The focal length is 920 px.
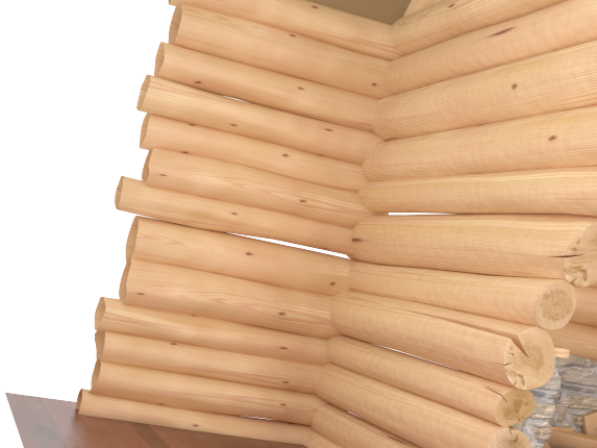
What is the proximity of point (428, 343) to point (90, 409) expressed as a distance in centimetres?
333

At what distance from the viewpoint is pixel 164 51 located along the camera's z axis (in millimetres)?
9041

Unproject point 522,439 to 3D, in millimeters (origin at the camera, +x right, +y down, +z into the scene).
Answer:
(1591, 1533, 6618)

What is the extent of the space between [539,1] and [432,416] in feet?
11.0

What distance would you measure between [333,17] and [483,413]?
4450 mm

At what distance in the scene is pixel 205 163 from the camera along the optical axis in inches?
354

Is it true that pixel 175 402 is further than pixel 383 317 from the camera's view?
Yes

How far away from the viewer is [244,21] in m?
9.09

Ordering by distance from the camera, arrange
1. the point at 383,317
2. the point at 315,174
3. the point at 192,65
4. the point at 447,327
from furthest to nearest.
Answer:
the point at 315,174 > the point at 192,65 > the point at 383,317 > the point at 447,327

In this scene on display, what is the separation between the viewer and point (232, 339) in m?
9.09

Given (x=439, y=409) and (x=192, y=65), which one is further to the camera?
(x=192, y=65)

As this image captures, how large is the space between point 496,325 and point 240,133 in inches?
135

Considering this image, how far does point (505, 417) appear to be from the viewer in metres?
6.62

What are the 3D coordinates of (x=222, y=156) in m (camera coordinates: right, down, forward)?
(-0.75, -0.66, 9.07)

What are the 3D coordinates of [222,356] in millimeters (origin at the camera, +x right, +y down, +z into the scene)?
(-755, 1319, 9093)

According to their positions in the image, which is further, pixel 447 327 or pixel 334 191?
pixel 334 191

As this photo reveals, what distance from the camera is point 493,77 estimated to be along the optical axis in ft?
24.8

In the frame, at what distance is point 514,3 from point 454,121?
109cm

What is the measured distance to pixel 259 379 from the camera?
9235mm

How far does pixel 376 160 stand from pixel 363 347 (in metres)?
1.86

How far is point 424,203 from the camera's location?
27.4ft

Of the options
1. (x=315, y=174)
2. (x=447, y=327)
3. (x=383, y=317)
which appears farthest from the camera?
(x=315, y=174)

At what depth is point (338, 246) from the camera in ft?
31.4
